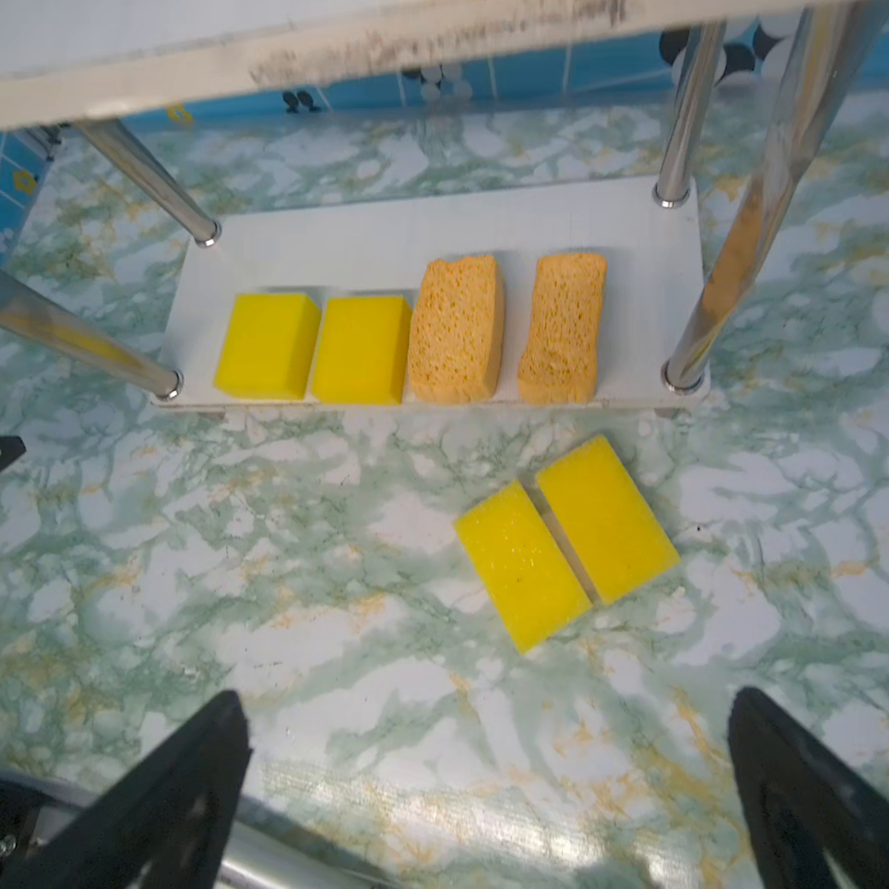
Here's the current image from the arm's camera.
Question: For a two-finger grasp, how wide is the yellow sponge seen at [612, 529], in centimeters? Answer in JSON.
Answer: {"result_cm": 6.8}

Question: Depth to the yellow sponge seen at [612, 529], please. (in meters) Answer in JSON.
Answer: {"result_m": 0.401}

